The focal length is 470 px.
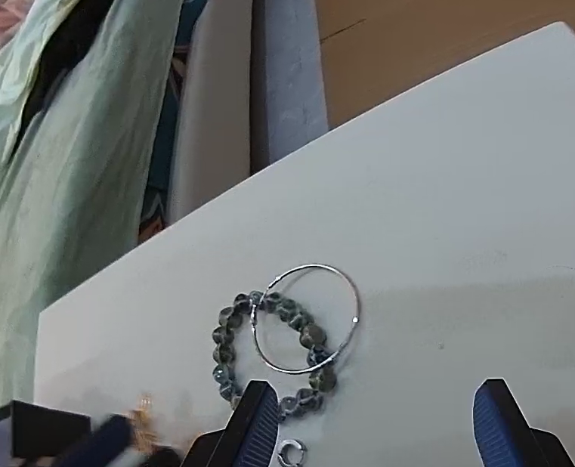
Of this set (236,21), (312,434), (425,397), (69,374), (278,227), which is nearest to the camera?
(425,397)

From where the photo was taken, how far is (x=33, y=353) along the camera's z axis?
0.371 m

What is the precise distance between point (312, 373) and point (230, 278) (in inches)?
3.03

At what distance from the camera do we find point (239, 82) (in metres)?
0.903

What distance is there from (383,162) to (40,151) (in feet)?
1.811

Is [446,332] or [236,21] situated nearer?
[446,332]

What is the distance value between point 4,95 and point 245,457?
80.4cm

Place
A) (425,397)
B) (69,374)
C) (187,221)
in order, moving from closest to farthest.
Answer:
(425,397) → (187,221) → (69,374)

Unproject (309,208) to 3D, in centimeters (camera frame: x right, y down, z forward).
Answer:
(1.0, -1.2, 22.3)

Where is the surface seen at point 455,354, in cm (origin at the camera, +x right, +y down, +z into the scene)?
(5.9, 4.3, 15.3)

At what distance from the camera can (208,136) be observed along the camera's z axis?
73.7 cm

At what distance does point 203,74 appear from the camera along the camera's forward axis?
2.590 feet

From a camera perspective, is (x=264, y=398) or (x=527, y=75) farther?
(x=527, y=75)

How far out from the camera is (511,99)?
17.7 centimetres

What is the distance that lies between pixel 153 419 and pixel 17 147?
63.2 centimetres

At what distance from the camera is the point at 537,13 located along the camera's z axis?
71.0 cm

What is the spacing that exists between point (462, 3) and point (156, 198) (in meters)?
0.709

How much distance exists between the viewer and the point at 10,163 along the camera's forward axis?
0.665m

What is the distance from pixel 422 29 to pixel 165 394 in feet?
2.853

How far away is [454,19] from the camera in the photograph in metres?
0.823

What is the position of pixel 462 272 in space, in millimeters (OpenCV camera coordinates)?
(64, 14, 163)

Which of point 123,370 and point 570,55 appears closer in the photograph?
point 570,55

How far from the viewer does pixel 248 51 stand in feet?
3.258
